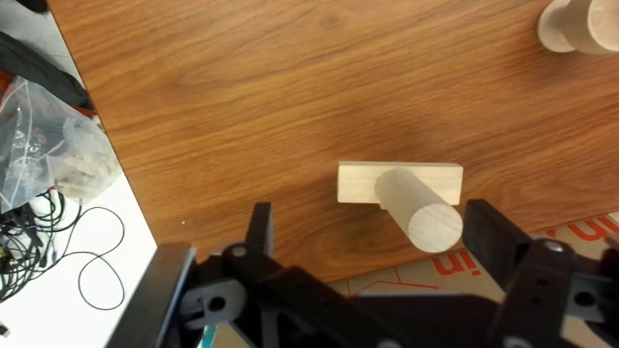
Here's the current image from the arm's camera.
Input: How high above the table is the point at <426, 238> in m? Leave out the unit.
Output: 0.106
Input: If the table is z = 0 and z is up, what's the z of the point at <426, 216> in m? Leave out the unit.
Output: 0.105
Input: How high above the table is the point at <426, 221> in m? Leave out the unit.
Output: 0.106
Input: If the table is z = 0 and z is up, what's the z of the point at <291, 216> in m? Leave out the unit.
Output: 0.000
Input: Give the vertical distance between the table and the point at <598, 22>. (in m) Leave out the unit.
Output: 0.059
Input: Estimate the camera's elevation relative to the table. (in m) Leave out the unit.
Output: 0.297
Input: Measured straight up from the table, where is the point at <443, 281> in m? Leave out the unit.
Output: 0.022
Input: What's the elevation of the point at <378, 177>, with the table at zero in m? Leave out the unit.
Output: 0.044
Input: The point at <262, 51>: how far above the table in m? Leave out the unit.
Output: 0.000
